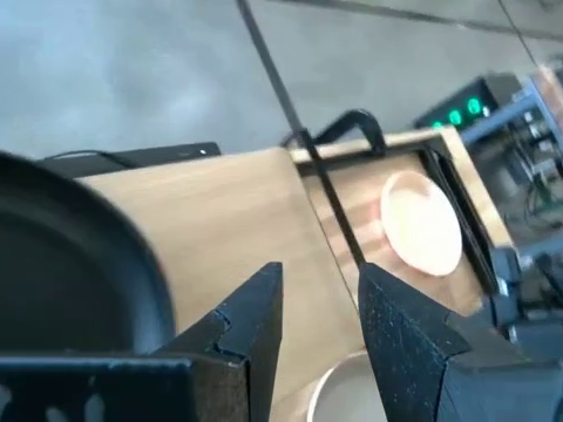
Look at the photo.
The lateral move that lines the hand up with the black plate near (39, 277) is 14.7 centimeters to the left.
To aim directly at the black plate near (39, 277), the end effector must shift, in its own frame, down.
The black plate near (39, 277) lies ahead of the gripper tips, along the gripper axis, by 8.3 centimeters.
